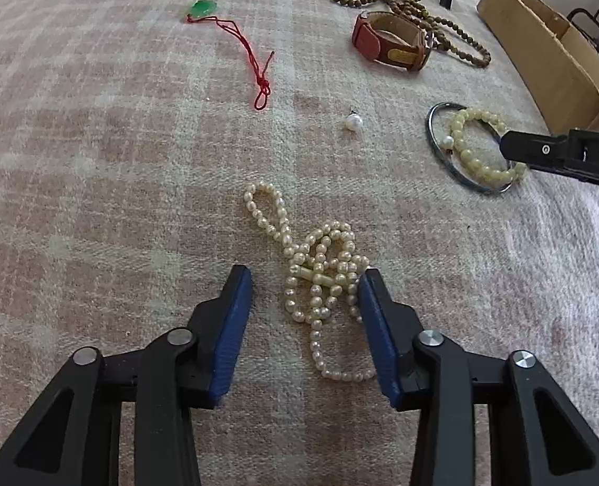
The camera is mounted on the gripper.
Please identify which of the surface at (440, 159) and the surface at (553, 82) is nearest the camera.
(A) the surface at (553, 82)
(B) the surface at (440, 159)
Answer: B
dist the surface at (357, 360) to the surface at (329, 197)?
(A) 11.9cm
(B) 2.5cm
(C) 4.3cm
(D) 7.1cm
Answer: D
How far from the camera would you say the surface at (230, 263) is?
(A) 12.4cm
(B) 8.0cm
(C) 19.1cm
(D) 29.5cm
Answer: A
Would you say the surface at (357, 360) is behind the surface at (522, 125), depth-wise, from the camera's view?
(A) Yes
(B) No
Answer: B
